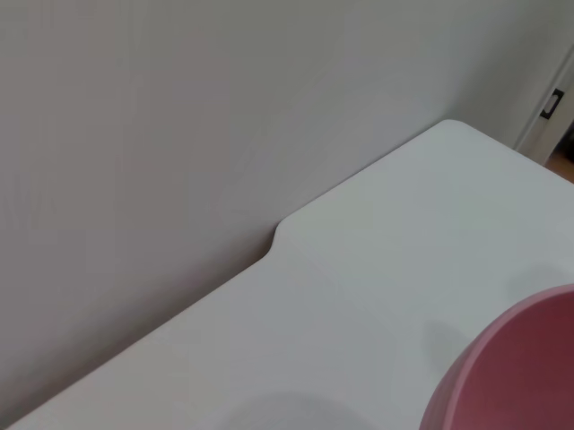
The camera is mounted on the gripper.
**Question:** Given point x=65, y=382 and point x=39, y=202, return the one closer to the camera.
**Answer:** point x=39, y=202

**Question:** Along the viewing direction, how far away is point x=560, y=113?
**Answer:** 1823 mm

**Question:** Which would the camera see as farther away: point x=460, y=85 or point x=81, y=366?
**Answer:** point x=460, y=85

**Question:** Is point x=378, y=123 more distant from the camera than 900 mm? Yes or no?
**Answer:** no

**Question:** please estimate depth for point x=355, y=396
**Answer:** 414 mm

